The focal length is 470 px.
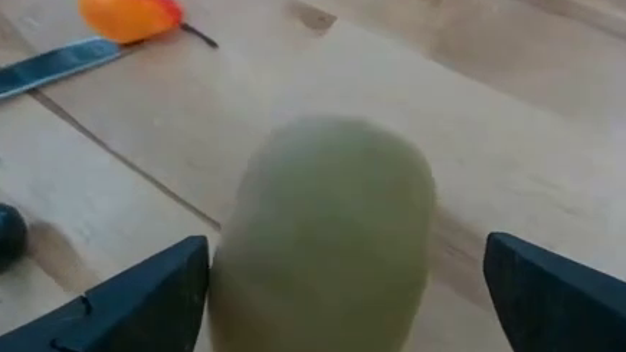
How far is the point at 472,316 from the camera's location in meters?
0.127

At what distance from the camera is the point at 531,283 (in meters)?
0.088

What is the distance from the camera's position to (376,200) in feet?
0.330

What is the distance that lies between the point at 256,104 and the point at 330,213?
0.258 ft

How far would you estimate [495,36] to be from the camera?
15.8 centimetres

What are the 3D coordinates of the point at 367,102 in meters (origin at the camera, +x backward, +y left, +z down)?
(-0.157, -0.018, -0.024)

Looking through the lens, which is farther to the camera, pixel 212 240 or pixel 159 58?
pixel 159 58

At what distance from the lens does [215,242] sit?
148mm

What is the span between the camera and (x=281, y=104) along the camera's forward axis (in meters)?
0.162

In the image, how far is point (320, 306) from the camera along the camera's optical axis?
0.092 meters

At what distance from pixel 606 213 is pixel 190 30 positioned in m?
0.154

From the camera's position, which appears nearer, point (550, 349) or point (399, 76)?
point (550, 349)

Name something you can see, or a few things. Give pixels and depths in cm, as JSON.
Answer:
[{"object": "brown-green kiwi-like ball", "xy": [324, 213], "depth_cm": 9.6}]

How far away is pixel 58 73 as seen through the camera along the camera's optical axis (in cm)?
18.1

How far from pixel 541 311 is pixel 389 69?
98 mm

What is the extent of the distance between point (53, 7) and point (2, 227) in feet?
0.346

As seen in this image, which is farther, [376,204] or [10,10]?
[10,10]

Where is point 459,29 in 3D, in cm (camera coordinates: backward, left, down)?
(-16.2, -5.1, -5.1)
